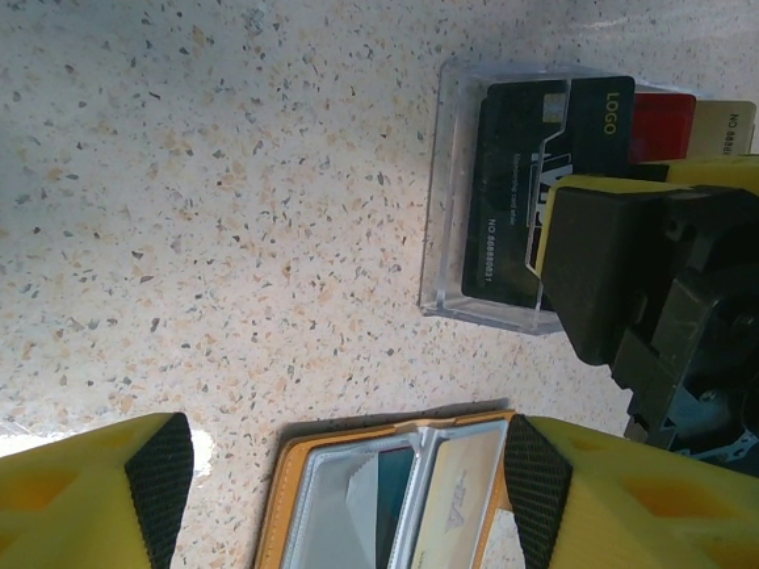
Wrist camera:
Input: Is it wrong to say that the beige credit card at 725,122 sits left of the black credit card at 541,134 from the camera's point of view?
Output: Yes.
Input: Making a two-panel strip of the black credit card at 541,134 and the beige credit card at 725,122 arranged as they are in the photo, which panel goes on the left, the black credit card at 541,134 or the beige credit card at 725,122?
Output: The black credit card.
